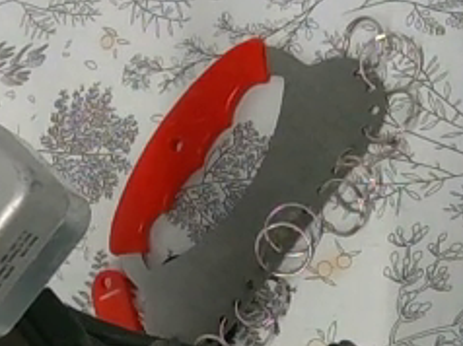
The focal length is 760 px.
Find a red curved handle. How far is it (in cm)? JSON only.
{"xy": [176, 154], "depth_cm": 34.7}
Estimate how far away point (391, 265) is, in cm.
30.5
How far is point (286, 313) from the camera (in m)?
0.324
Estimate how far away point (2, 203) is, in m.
0.163
